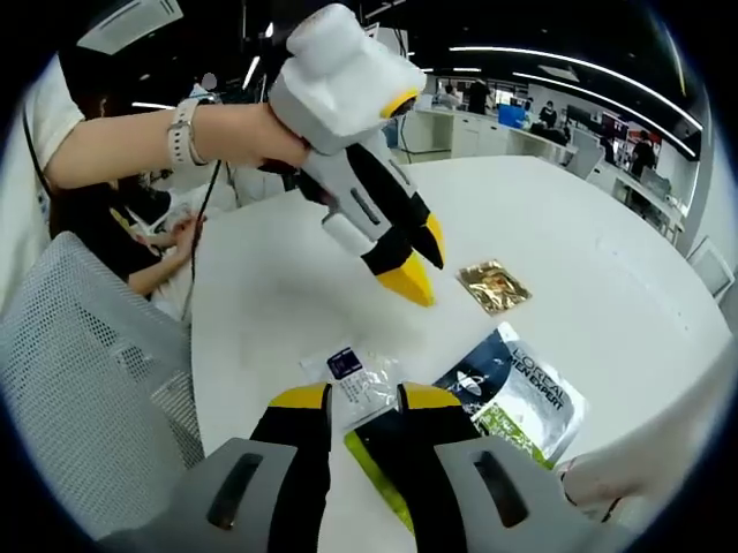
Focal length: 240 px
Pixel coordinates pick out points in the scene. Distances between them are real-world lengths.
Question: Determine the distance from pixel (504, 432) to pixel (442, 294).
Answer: 138 millimetres

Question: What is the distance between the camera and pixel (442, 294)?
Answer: 223 millimetres

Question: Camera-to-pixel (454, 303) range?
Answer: 213 millimetres

